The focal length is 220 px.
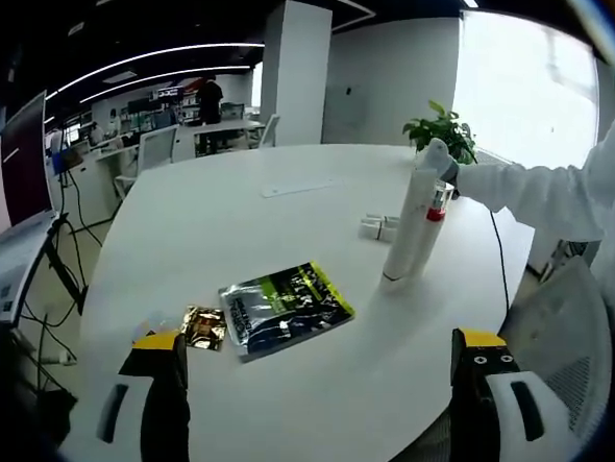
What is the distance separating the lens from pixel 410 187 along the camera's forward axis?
221mm

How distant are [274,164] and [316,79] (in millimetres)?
2546

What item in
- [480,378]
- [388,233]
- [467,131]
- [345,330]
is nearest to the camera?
[480,378]

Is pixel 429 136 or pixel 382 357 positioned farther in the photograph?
pixel 429 136

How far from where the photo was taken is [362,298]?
30.2 centimetres

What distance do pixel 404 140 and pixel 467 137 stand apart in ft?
6.307

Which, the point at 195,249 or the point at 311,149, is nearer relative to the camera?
the point at 195,249

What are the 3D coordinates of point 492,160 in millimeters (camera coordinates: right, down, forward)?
(1955, -768, 1647)

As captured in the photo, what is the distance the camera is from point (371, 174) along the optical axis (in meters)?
0.798

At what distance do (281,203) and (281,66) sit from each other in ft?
8.887

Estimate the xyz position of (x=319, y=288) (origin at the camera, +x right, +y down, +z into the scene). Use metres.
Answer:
(0.017, 0.084, 0.316)

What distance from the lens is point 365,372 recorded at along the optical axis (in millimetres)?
206

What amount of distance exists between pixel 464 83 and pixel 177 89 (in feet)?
17.625

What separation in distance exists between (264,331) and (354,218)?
0.335 meters

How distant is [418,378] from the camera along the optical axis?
0.629 feet

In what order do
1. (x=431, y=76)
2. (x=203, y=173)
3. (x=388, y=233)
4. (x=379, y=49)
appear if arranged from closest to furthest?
(x=388, y=233) → (x=203, y=173) → (x=431, y=76) → (x=379, y=49)

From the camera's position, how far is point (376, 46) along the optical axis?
2.317 metres

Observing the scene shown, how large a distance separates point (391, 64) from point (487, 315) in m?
3.300

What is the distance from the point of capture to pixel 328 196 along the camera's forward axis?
59.7 centimetres

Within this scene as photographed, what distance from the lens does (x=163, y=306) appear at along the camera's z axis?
10.27 inches

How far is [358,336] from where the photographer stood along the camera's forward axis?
249 mm

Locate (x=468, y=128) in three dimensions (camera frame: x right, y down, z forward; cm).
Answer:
(86.3, -56.1, 86.7)

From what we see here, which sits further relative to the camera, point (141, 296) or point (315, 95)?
point (315, 95)
